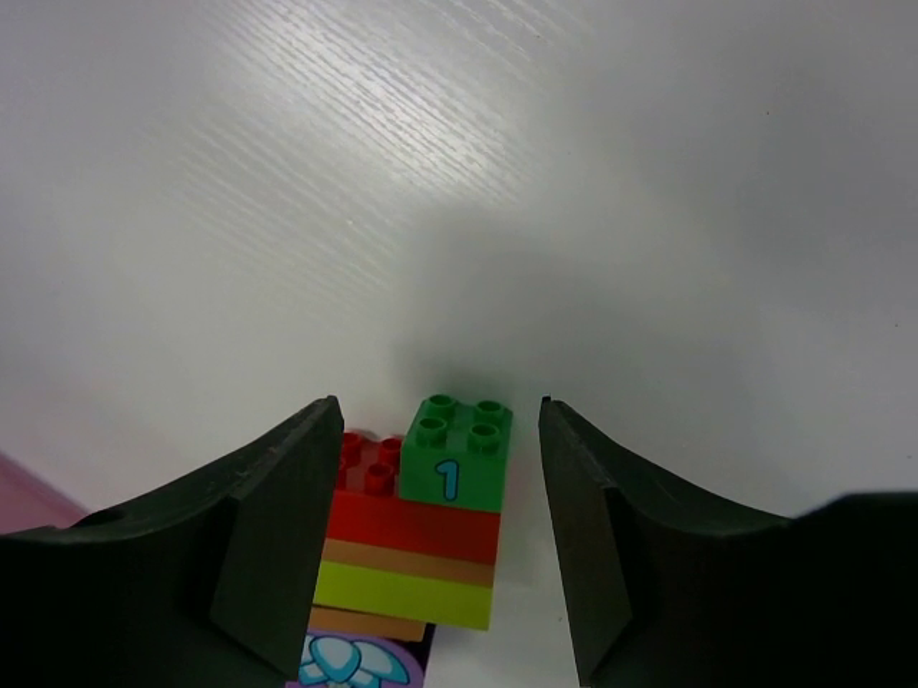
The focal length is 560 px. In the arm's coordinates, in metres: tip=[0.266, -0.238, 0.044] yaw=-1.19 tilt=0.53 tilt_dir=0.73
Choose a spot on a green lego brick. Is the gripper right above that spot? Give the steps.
Green lego brick: at (456, 443)
Spot straight below the gripper: (467, 355)
Gap right in the picture ≈ 0.001 m
Gap up in the picture ≈ -0.018 m
Picture right, in the arm's axes = (cos(yaw), sin(yaw)) = (cos(-1.19), sin(-1.19)) = (0.372, -0.928)
Picture up, in the arm's axes = (-sin(yaw), cos(yaw)) = (0.928, 0.372)
Move = gap right · picture right + gap up · picture up = 0.001 · (0.372, -0.928) + (-0.018) · (0.928, 0.372) = (-0.016, -0.008) m
New position = tip + move = (0.266, -0.238) + (-0.016, -0.008) = (0.250, -0.246) m
Distance to move = √((-0.016)² + (-0.008)²) = 0.018 m
Lined up (within 0.02 m)? 0.018 < 0.02, so yes
